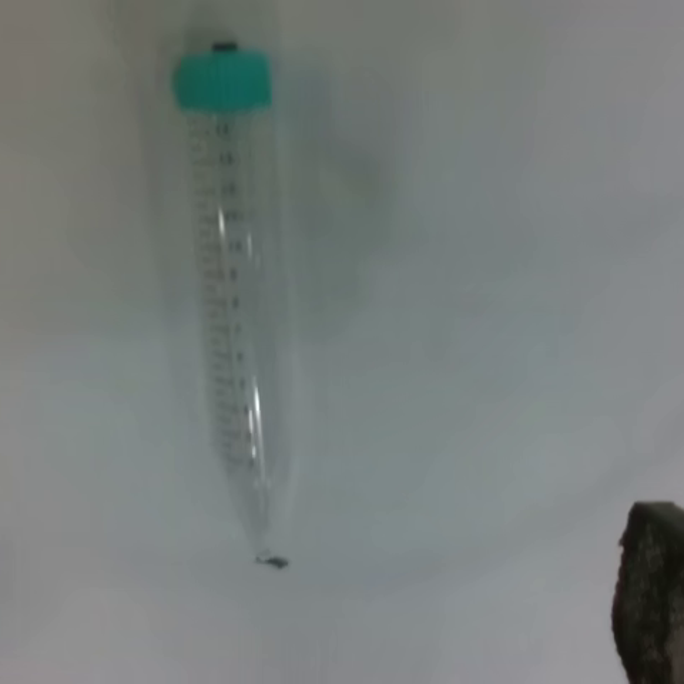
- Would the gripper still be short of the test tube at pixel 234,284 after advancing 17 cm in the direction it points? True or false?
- false
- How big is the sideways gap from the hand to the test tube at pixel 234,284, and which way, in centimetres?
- It's 0.9 cm to the left.
